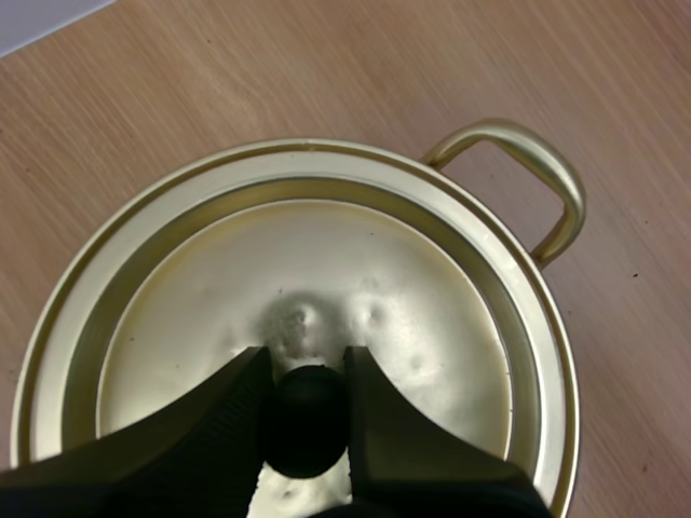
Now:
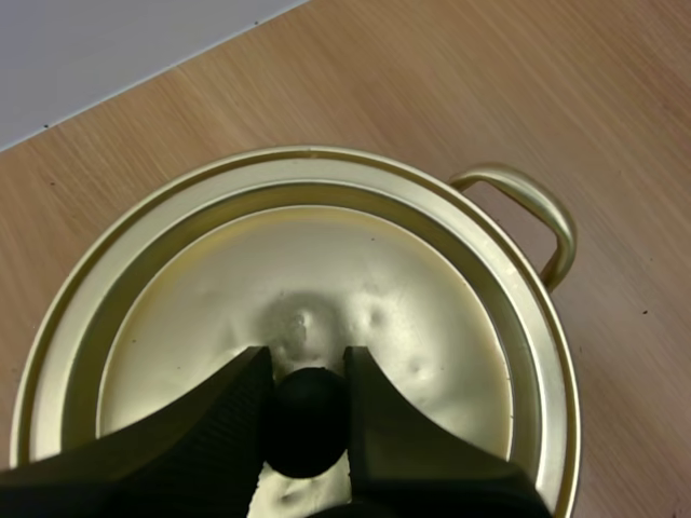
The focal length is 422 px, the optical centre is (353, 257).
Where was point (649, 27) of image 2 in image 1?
out of view
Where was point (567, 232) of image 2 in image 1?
[577, 199]
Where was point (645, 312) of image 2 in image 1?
[635, 275]
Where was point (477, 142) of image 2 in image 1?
[475, 93]
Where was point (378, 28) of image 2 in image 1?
out of view
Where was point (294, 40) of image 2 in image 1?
out of view
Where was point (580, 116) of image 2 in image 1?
[585, 65]
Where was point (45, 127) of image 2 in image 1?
out of view
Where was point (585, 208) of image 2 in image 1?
[584, 167]
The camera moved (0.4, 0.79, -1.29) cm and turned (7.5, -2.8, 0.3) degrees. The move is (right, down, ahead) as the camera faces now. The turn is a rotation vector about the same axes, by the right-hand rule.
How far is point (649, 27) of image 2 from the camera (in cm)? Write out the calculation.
Same point in image 1: out of view, so can't triangulate
Estimated depth ≈ 26.9 cm
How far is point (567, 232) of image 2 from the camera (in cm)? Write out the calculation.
Same point in image 1: (577, 199)
Lens distortion: small
Without the rotation = (577, 199) rotated by (-7.5, 2.8, -0.3) degrees = (602, 253)
Parallax in x = 602 - 567 = 35 px
Pixels from centre = 602 - 353 = 249 px
Depth = (focal length × move right - pixels from centre × move ahead) / parallax = (422 × 0.4 - 249 × (-1.29)) / 35 = (168.8 - (-321.21)) / 35 = 490.01 / 35 = 14.0 cm
